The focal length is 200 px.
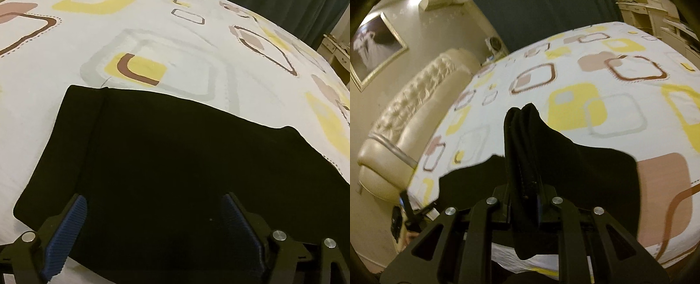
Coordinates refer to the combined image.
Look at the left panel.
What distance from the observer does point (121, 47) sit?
0.315 m

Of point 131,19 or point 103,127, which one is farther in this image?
point 131,19

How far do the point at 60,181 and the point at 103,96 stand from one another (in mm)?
93

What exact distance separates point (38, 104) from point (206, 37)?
430 mm

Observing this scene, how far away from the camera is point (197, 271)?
0.118 metres

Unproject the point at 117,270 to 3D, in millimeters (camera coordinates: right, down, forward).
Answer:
(-35, 83, 103)

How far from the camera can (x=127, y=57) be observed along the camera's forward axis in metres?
0.299

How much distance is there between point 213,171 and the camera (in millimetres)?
172

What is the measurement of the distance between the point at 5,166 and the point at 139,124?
0.466 feet

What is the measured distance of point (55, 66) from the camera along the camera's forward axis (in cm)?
24.1

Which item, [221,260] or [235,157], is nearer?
[221,260]

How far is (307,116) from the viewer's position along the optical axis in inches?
15.42

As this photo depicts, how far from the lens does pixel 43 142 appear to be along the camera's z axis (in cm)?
16.8

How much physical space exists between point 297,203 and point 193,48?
34.6 cm

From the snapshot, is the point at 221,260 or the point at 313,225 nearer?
the point at 221,260

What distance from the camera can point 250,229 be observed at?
7.6 cm

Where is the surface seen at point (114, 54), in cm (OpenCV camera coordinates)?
(-9.8, -14.8, 29.7)
